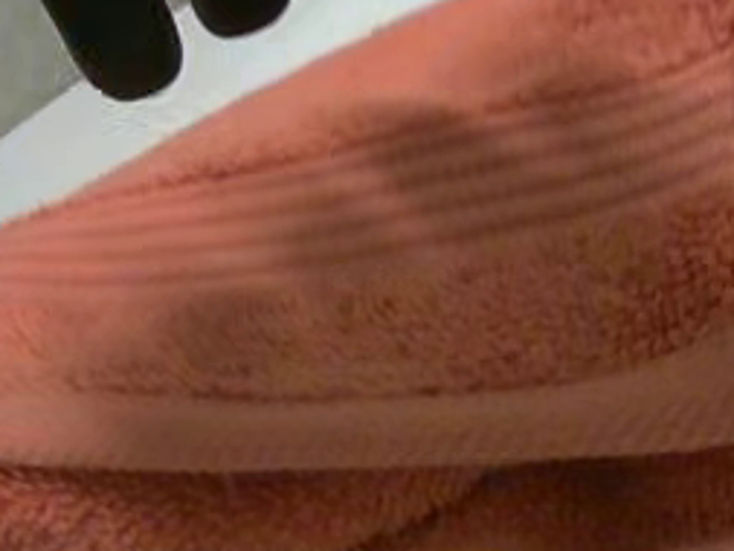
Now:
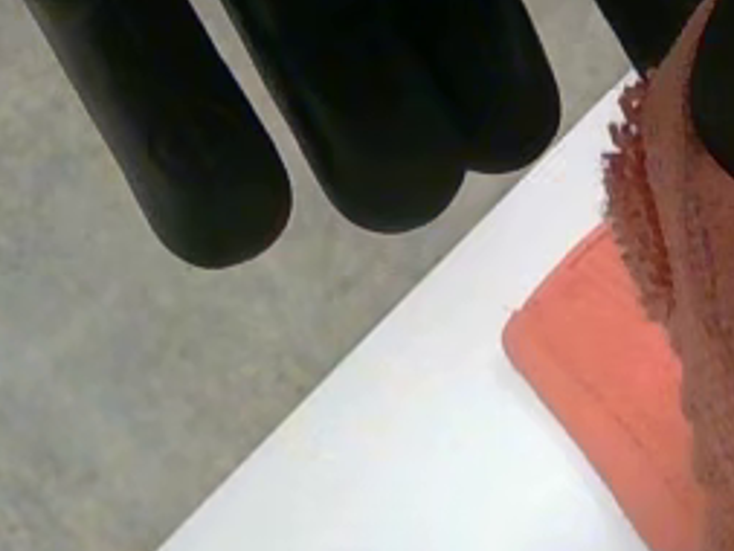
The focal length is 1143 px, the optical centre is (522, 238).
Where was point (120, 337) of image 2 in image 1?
out of view
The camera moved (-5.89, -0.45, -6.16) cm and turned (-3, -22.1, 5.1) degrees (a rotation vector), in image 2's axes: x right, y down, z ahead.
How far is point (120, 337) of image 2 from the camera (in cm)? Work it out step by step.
Match in image 1: out of view, so can't triangulate
Depth: about 61.7 cm
